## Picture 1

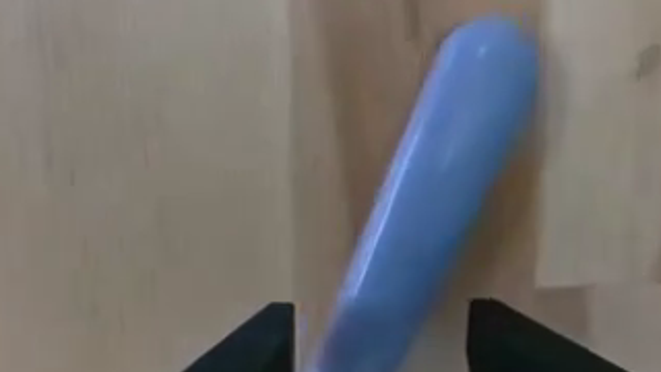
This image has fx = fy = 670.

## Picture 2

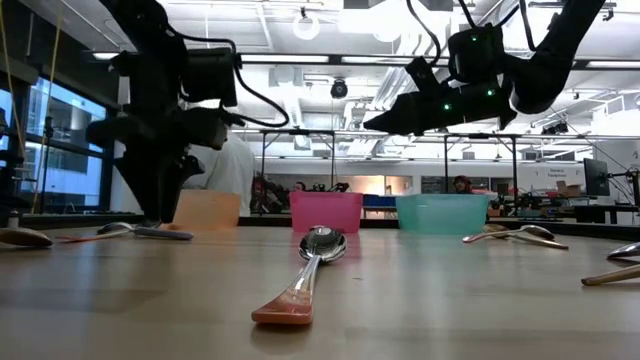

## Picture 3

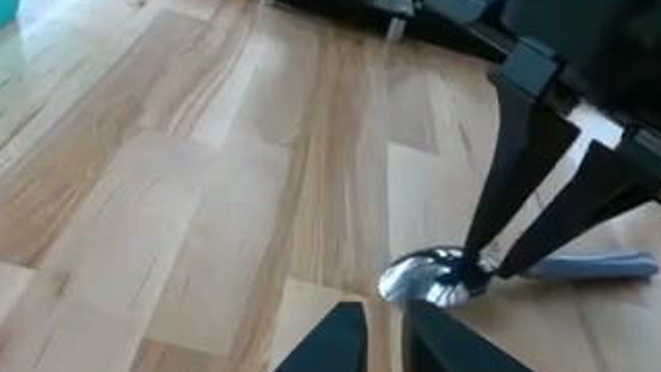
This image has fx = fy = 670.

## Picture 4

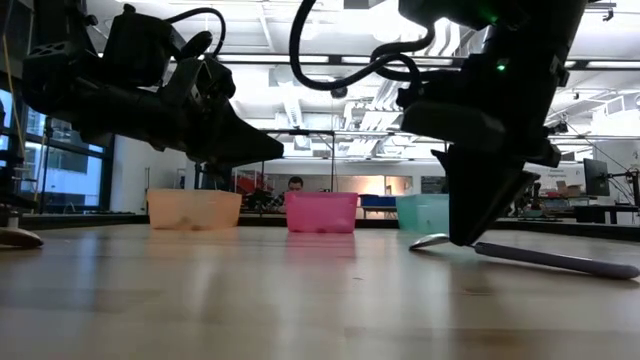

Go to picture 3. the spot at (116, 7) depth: 45.8 cm
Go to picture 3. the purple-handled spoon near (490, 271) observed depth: 29.6 cm
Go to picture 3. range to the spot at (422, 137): 41.5 cm
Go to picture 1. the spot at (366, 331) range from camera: 11.5 cm
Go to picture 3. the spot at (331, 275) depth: 27.8 cm
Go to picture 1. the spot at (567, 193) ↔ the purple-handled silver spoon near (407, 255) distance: 3.3 cm
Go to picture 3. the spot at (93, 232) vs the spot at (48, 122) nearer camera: the spot at (93, 232)
